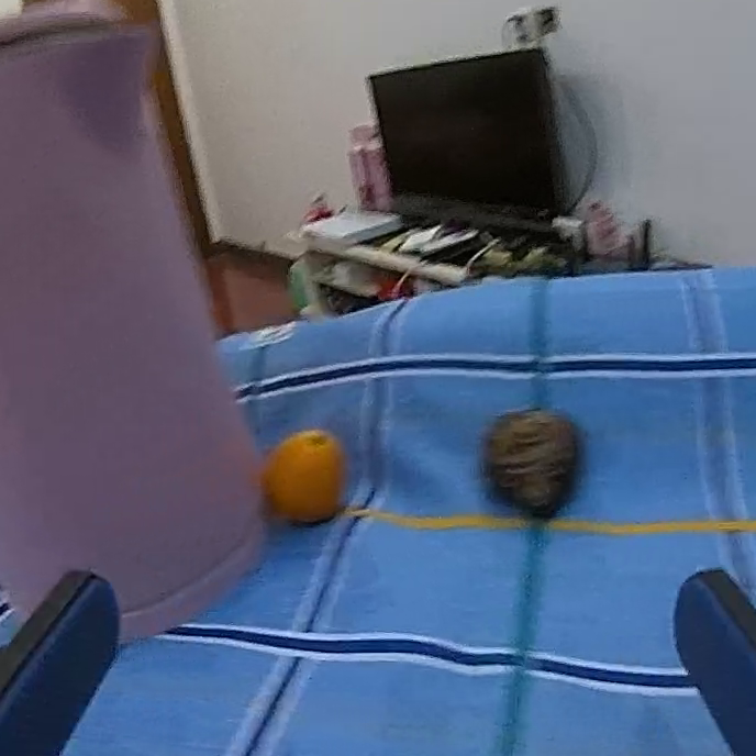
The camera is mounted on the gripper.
With the gripper at the image centre, which of its sides is more likely to bump the tall purple container seen at (41, 337), right or left?
Answer: left
Is it false that the tall purple container seen at (41, 337) sits left of the photo's centre?
Answer: no
Shifting the small orange seen at (304, 475) which way, right or left in the camera view, would widen the horizontal gap between it and the dark round fruit seen at (532, 464)?
Answer: left
Reading this photo right to left, which comes first, the dark round fruit seen at (532, 464) or the small orange seen at (304, 475)?
Answer: the dark round fruit
Placing ten identical items end to end, which would make the shorter row: ten of the small orange seen at (304, 475) or the tall purple container seen at (41, 337)?
Answer: the small orange
Suppose a drawer is sized exactly for the small orange seen at (304, 475). Could the tall purple container seen at (41, 337) go in it?
Answer: no
